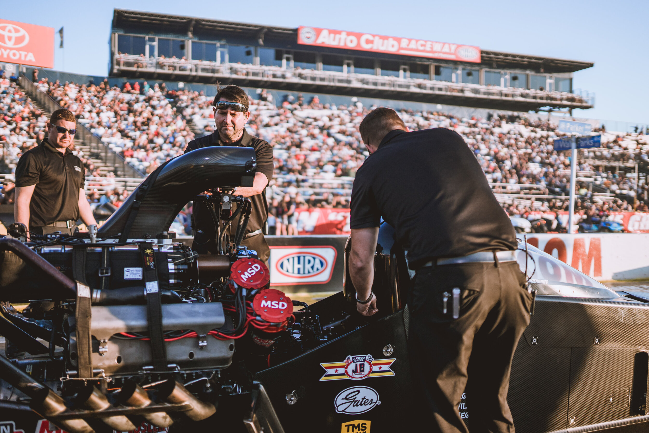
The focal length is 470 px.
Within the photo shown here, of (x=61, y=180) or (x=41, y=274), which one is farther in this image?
(x=61, y=180)

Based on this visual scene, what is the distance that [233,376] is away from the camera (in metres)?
2.08

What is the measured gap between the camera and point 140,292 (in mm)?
1796

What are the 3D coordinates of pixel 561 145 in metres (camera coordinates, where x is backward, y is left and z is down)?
(-11.59, -5.84, -1.75)

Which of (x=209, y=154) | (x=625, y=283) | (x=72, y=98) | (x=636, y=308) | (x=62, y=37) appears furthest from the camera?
(x=62, y=37)

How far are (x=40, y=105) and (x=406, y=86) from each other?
60.7ft

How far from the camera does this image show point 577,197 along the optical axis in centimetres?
1828

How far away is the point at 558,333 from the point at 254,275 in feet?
5.08

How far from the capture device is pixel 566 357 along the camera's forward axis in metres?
2.38

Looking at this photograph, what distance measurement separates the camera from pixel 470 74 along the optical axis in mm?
30125

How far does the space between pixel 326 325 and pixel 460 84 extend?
2705cm

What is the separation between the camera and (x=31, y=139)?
13.7 meters

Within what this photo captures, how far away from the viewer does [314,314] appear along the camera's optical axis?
268 centimetres

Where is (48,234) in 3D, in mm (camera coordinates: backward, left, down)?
(-2143, 1252, 81)

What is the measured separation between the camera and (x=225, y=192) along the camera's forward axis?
2.37 meters

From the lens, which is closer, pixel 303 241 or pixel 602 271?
pixel 303 241

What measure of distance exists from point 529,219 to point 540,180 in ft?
16.1

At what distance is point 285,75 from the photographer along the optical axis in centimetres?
2436

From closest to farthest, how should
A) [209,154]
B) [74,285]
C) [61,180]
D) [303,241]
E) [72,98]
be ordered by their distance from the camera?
1. [74,285]
2. [209,154]
3. [61,180]
4. [303,241]
5. [72,98]

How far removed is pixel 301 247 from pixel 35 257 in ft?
19.8

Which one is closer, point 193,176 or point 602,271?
point 193,176

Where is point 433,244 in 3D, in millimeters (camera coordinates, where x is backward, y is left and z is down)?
(-1805, -418, 106)

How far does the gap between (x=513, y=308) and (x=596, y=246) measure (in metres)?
8.70
